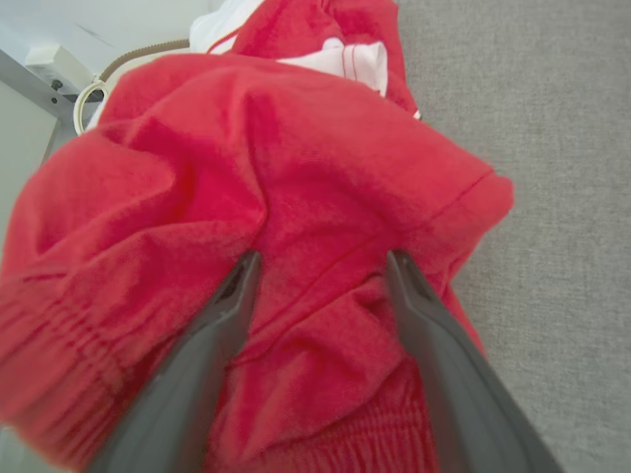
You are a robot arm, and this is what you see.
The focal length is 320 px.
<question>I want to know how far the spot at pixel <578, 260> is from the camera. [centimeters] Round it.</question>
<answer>10cm</answer>
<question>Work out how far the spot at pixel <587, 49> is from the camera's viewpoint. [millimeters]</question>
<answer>120mm</answer>
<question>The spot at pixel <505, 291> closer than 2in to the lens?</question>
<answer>no</answer>
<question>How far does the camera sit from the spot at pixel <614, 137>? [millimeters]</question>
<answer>106mm</answer>
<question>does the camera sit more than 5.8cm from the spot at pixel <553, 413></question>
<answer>yes</answer>
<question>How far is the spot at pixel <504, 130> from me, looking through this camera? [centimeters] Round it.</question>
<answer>12cm</answer>
